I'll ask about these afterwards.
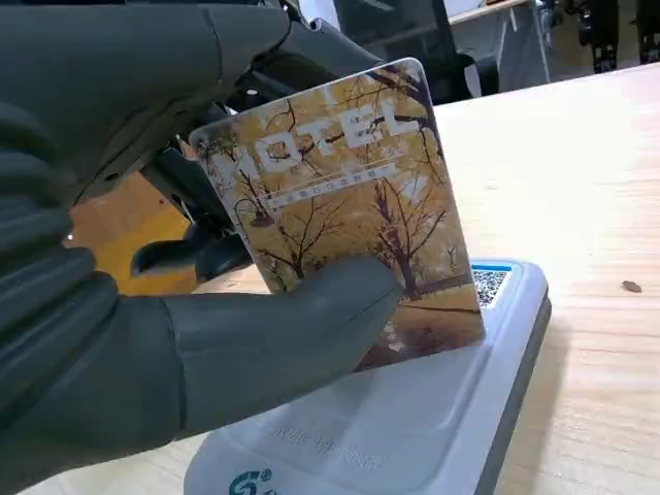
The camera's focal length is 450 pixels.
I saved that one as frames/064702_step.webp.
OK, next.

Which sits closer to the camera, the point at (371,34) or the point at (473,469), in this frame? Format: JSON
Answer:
{"answer": "point at (473,469)"}
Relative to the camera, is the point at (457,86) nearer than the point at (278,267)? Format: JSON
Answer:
{"answer": false}
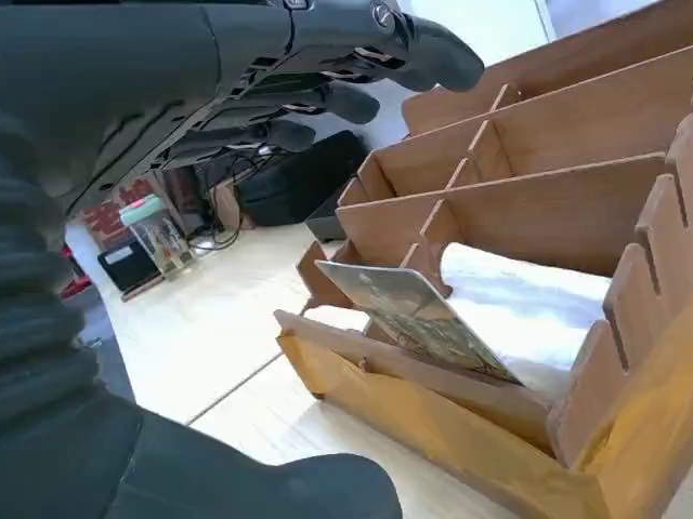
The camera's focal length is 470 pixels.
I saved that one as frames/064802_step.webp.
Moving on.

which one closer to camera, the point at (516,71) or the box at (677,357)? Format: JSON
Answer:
{"answer": "box at (677,357)"}
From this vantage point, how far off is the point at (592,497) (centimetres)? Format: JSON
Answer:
{"answer_cm": 12.5}
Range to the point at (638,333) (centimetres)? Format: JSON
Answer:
{"answer_cm": 12.9}
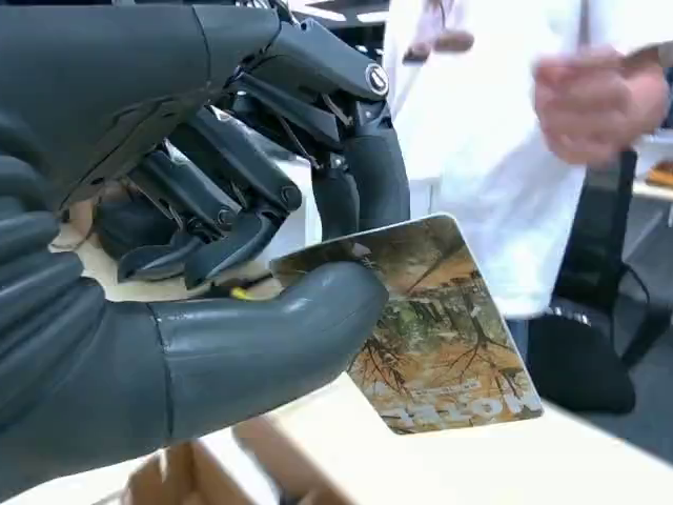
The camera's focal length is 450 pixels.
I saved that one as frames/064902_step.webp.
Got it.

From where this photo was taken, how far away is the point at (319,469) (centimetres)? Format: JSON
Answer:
{"answer_cm": 26.1}
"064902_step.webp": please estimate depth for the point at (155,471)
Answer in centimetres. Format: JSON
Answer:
{"answer_cm": 30.3}
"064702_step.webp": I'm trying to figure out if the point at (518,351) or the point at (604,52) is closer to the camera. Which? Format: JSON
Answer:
{"answer": "point at (518,351)"}
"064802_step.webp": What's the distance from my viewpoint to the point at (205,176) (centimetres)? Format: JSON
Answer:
{"answer_cm": 135.5}
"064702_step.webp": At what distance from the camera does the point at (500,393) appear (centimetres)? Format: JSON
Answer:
{"answer_cm": 12.2}
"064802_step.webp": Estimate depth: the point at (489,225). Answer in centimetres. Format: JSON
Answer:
{"answer_cm": 21.1}
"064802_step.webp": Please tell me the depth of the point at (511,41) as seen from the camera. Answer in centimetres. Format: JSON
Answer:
{"answer_cm": 52.0}
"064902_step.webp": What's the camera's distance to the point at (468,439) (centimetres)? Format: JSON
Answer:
{"answer_cm": 47.3}
